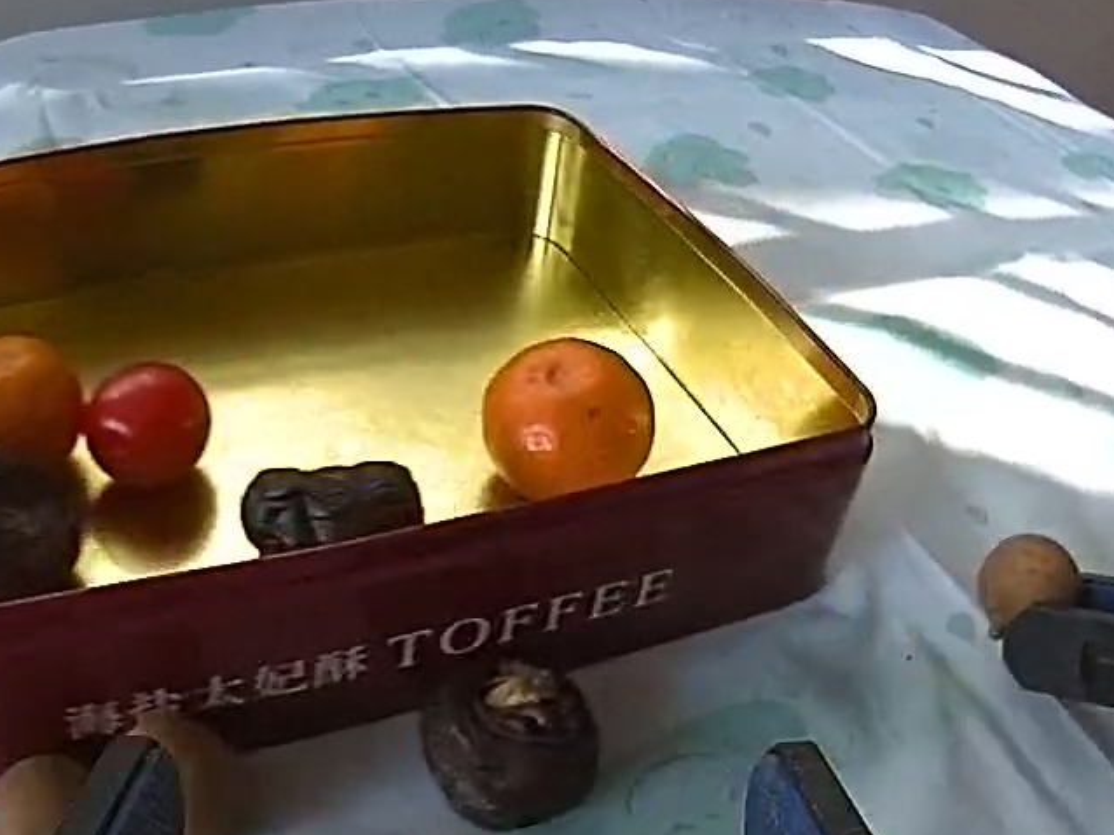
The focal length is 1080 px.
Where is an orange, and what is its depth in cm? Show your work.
Position in the image: (564, 414)
Edges: (484, 433), (650, 397)
Apparent span = sqrt((650 - 484)^2 + (433 - 397)^2) = 170 px
True span ≈ 4.0 cm
Depth = focal length * true span / apparent span = 1080 * 4.0 / 170 = 25.4 cm
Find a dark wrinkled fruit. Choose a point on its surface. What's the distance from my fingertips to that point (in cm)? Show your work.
Where the fingertips would meet: pixel (457, 754), depth ≈ 13.1 cm
Dark wrinkled fruit: pixel (507, 729), depth ≈ 18.9 cm
Forward = object depth - fingertip depth = 18.9 - 13.1 = 5.8 cm
Right of the fingertips ≈ 0.9 cm
Down from the fingertips ≈ 1.1 cm
Distance = sqrt(forward^2 + right^2 + down^2) = sqrt(5.8^2 + 0.9^2 + 1.1^2) = 6.0 cm
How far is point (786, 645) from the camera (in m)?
0.234
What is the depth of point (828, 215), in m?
0.407
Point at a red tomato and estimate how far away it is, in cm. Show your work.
Position in the image: (149, 421)
Edges: (86, 440), (208, 410)
Apparent span = sqrt((208 - 86)^2 + (440 - 410)^2) = 126 px
True span ≈ 3.0 cm
Depth = focal length * true span / apparent span = 1080 * 3.0 / 126 = 25.7 cm
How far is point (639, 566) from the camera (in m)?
0.211
